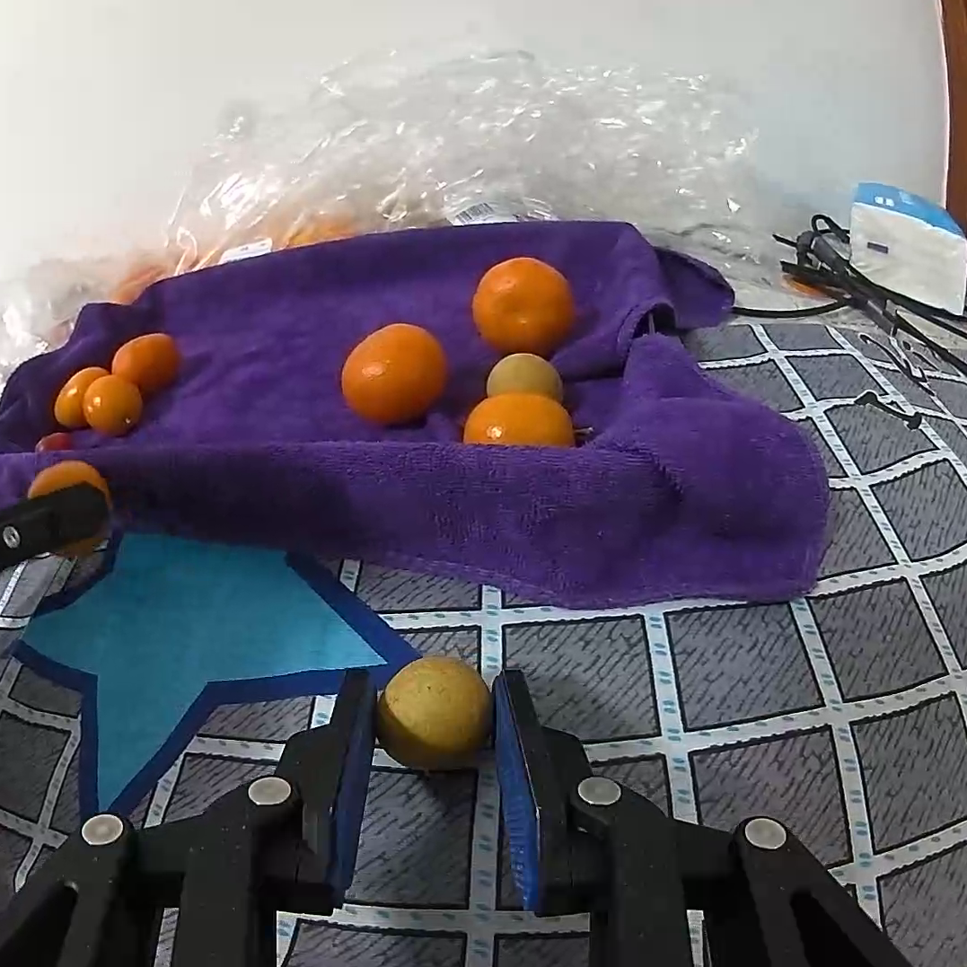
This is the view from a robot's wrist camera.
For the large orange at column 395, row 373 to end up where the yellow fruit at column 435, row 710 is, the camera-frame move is 1 cm to the right, 9 cm down and 8 cm back.
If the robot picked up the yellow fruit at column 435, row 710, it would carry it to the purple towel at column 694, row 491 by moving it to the right in the frame.
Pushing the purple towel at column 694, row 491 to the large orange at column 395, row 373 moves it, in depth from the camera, farther
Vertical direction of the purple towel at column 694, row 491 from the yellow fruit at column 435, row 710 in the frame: up
